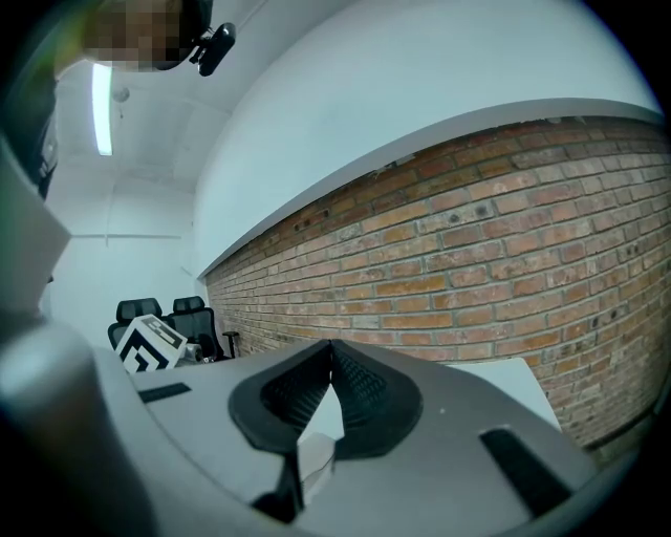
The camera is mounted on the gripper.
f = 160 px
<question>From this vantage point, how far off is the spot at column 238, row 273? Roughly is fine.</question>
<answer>about 49 inches</answer>
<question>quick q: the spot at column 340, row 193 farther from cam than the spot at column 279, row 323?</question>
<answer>no</answer>
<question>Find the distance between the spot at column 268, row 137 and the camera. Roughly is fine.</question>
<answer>about 27 inches</answer>
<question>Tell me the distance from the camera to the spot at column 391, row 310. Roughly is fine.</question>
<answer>about 20 inches</answer>
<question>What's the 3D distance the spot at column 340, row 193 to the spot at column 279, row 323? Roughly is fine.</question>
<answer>about 31 inches</answer>
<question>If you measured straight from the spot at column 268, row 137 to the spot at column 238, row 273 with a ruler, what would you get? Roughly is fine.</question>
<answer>about 41 inches</answer>
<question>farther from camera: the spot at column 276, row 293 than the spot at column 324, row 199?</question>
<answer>yes</answer>
